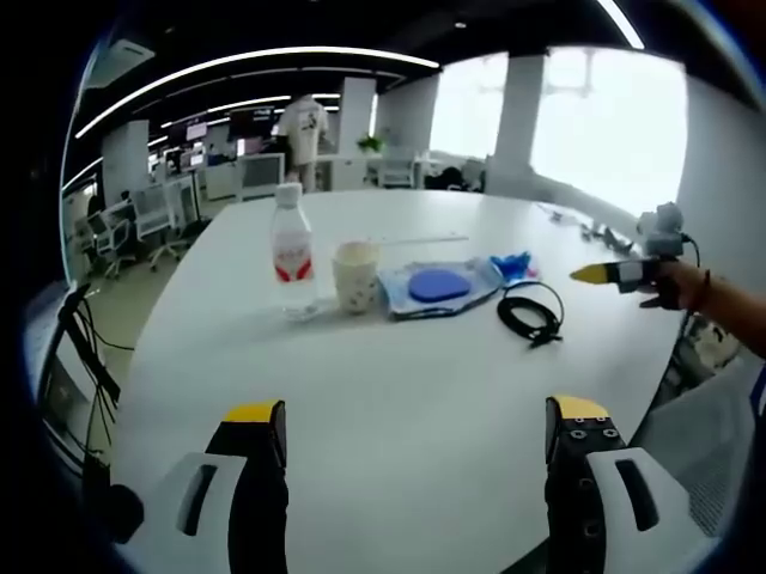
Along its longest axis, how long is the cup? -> 10.1 cm
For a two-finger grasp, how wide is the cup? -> 5.4 cm
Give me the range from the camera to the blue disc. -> 40.8 cm
